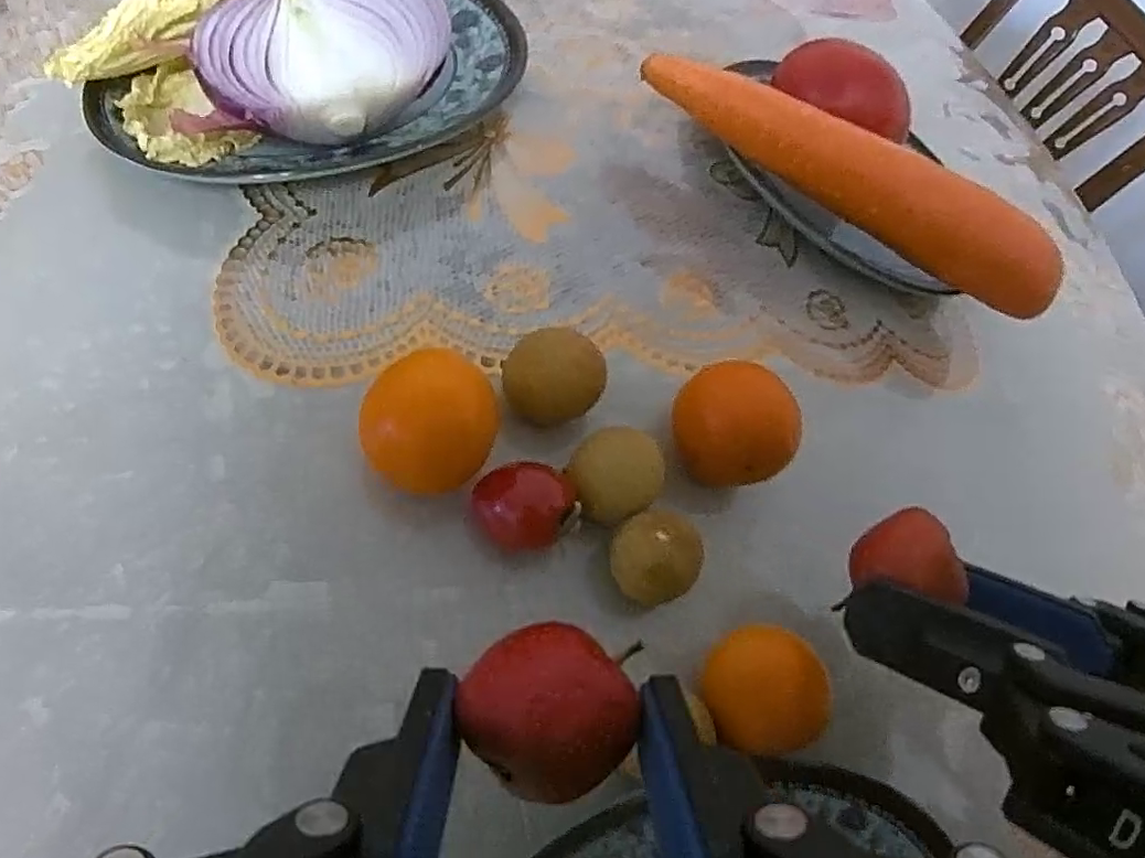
Q1. Suppose you list the objects from nearest to farthest relative to the camera. Is the red apple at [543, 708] listed earlier than the carrot?
[A] yes [B] no
A1. [A]

Q2. Which side of the red apple is the inner side, facing the carrot, in the image, left or right?
[A] right [B] left
A2. [A]

Q3. If the camera fired its flash, would the carrot catch less of that light than the red apple?
[A] no [B] yes
A3. [B]

Q4. In this photo, which way should my eyes move to go from the red apple to the carrot, right or left?
[A] right [B] left
A4. [A]

Q5. Using top-left origin pixel coordinates, which of the red apple or the carrot has the minimum vertical coordinate?
[A] the red apple [B] the carrot
A5. [B]

